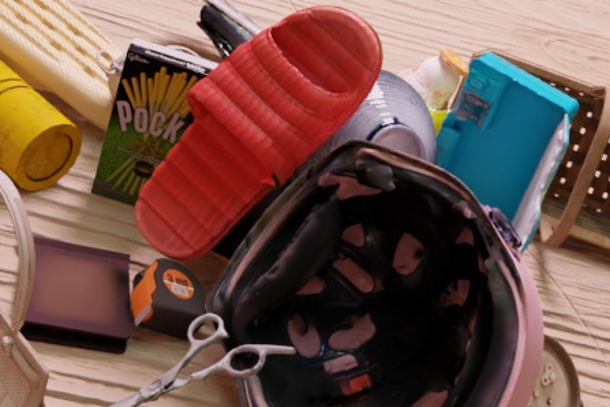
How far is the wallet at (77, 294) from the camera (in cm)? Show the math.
Opposite edges: (26, 309), (134, 325)
Physical span across the view ≈ 8.5 cm
Span in the image = √((134 - 26)² + (325 - 309)²) = 109 px
Focal length ≈ 1250 px
Distance = focal length × physical span / span in the image = 1250 × 8.5 / 109 = 97.5 cm
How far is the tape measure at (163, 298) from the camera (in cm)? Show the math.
Opposite edges: (169, 258), (169, 335)
Physical span across the view ≈ 6.0 cm
Span in the image = 335 - 258 = 77 px
Distance = focal length × physical span / span in the image = 1250 × 6.0 / 77 = 97.4 cm
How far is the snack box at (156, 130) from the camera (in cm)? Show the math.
Opposite edges: (176, 47), (109, 198)
Physical span across the view ≈ 14.2 cm
Span in the image = √((176 - 109)² + (198 - 47)²) = 165 px
Distance = focal length × physical span / span in the image = 1250 × 14.2 / 165 = 107.6 cm
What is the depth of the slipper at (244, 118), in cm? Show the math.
Opposite edges: (140, 231), (362, 18)
Physical span across the view ≈ 23.6 cm
Span in the image = √((362 - 140)² + (231 - 18)²) = 308 px
Distance = focal length × physical span / span in the image = 1250 × 23.6 / 308 = 95.8 cm
